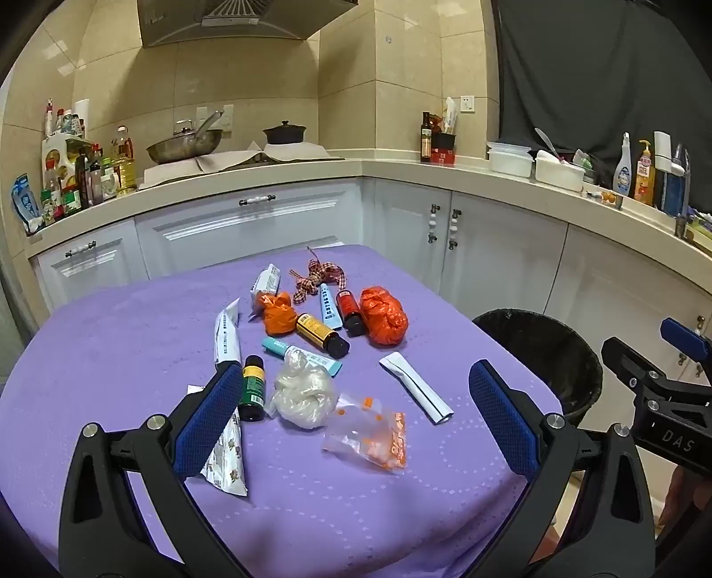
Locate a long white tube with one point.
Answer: (228, 331)
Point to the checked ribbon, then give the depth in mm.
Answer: (316, 277), 416 millimetres
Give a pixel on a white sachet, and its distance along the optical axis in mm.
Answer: (416, 391), 234 millimetres
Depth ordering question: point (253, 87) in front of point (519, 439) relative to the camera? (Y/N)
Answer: N
